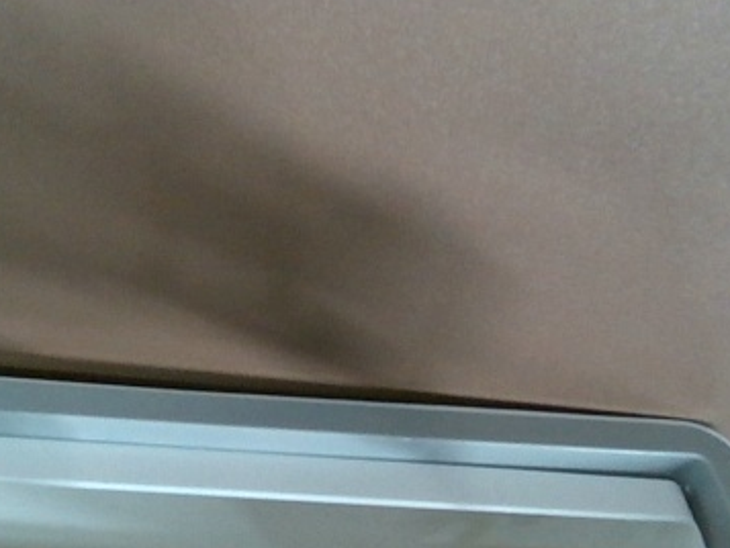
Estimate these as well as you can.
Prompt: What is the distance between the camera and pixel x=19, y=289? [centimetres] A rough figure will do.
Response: about 17 cm

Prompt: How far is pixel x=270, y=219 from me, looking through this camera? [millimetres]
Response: about 163 mm

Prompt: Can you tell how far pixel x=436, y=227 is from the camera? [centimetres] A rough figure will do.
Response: about 16 cm

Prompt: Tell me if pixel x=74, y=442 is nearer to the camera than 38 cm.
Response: yes

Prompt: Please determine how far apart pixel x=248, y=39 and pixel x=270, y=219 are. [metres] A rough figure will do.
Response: about 0.04 m

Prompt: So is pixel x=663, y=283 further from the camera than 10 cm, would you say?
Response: yes

